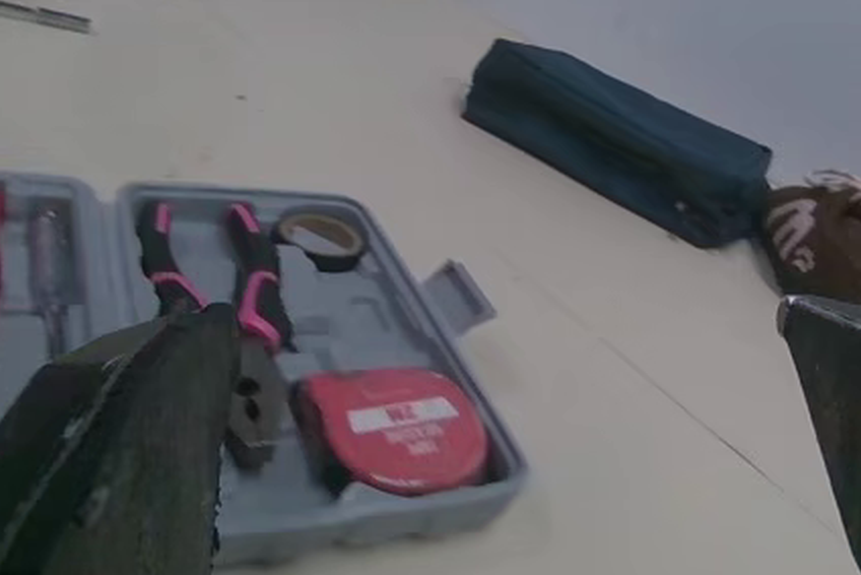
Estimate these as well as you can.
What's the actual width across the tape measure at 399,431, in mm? approx. 60 millimetres
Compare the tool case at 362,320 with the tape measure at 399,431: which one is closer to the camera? the tape measure
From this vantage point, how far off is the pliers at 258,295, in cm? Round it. approx. 31 centimetres
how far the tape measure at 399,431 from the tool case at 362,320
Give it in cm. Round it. approx. 8 centimetres
